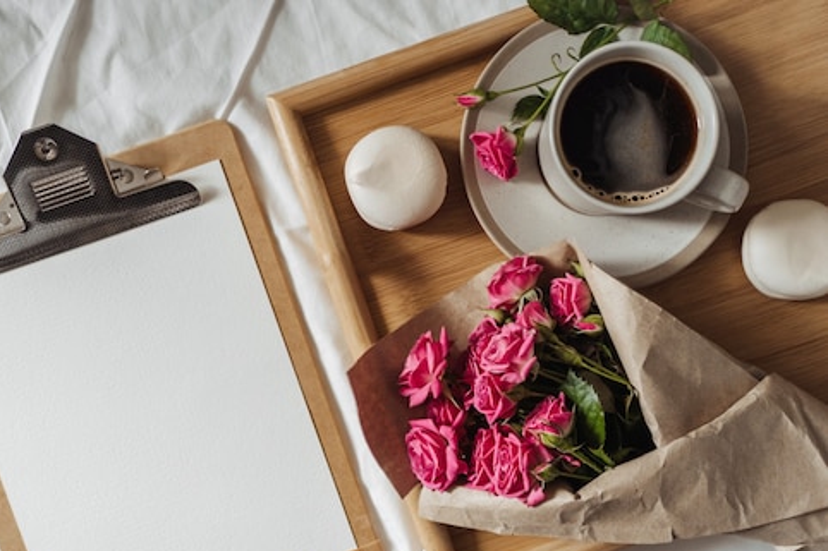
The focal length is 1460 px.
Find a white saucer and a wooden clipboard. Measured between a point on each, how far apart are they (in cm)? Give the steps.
White saucer: at (554, 220), depth ≈ 66.6 cm
Wooden clipboard: at (7, 503), depth ≈ 71.5 cm
Gap in the image plane ≈ 29.1 cm
Depth gap = 71.5 - 66.6 = 4.9 cm
Total distance = √(gap in the image plane² + depth gap²) = √(29.1² + 4.9²) = 29.5 cm
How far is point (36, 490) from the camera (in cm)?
71.5
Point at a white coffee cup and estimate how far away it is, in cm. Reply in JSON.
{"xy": [636, 134], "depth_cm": 63.8}
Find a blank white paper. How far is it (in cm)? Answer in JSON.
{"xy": [146, 429], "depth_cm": 71.4}
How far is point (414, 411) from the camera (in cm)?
65.1
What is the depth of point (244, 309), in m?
0.715
